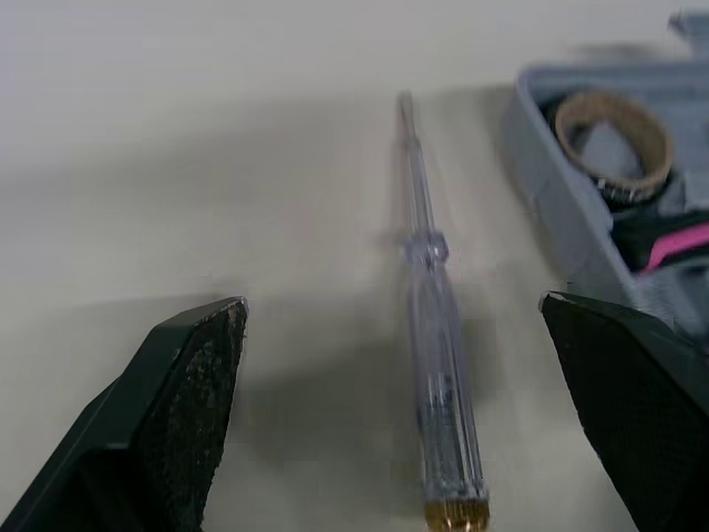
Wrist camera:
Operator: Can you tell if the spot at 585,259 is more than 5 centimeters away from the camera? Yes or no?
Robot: yes
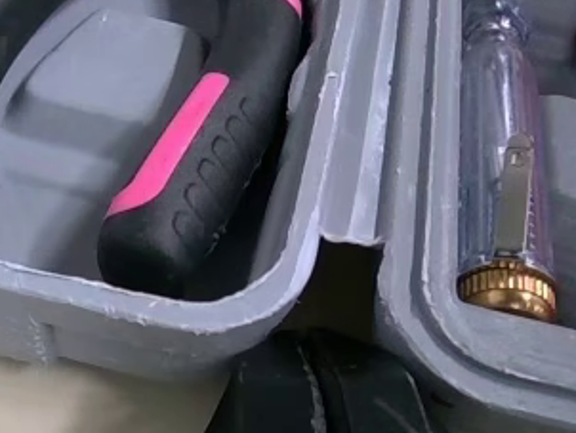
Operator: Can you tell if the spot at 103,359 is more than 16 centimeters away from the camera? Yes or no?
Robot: no
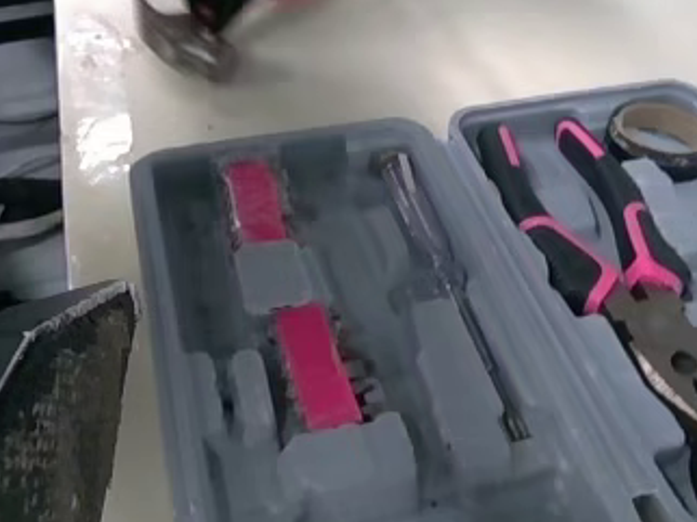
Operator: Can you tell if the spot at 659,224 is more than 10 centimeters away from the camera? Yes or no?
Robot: yes
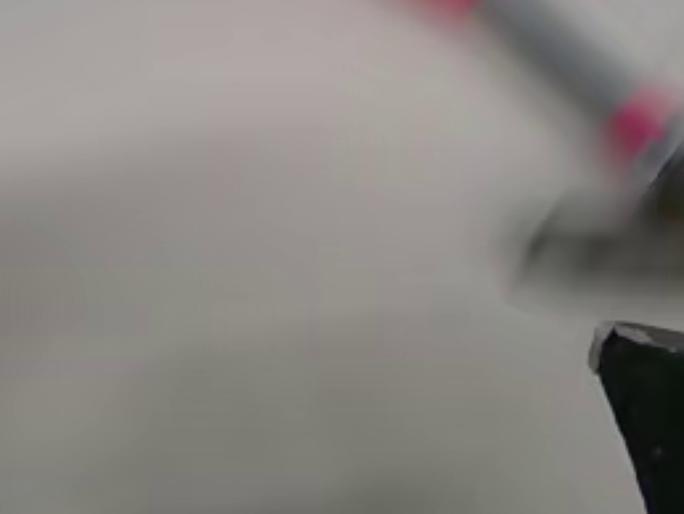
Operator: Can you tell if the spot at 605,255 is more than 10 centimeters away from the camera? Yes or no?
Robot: yes
